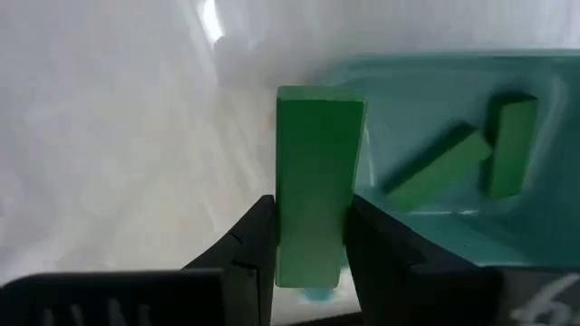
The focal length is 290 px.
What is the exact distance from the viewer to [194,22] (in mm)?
185

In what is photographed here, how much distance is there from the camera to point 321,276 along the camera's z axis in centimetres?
11.1

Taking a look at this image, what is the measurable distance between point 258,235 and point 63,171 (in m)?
0.226

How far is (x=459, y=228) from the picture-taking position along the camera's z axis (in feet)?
0.791

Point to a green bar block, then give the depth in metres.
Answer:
(316, 163), 0.090 metres

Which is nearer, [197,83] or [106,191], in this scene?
[197,83]

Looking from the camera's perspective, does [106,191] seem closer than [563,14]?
No

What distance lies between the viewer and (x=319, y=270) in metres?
0.110

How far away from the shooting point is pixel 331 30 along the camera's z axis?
0.622 ft

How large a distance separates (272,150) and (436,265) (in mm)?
174

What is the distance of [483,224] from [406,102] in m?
0.125

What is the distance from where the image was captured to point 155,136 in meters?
0.217

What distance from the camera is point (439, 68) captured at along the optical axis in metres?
0.201

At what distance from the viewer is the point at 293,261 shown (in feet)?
0.352

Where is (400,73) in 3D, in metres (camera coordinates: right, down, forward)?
(0.076, -0.060, 0.203)

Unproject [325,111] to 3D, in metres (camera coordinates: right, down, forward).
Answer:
(0.010, -0.014, 0.083)

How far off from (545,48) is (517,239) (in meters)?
0.140

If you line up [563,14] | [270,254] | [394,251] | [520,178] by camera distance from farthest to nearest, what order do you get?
[520,178], [563,14], [270,254], [394,251]
